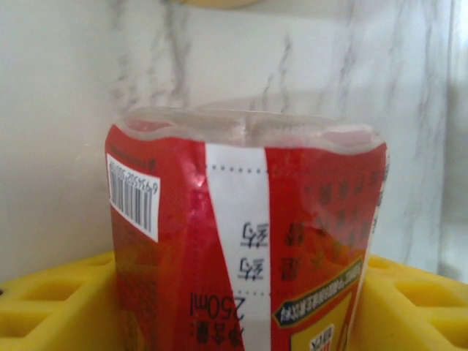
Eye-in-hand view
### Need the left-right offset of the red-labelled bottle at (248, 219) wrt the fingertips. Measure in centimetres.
Right 0.2 cm

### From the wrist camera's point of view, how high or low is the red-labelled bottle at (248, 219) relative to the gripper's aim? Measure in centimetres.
Up 4.2 cm

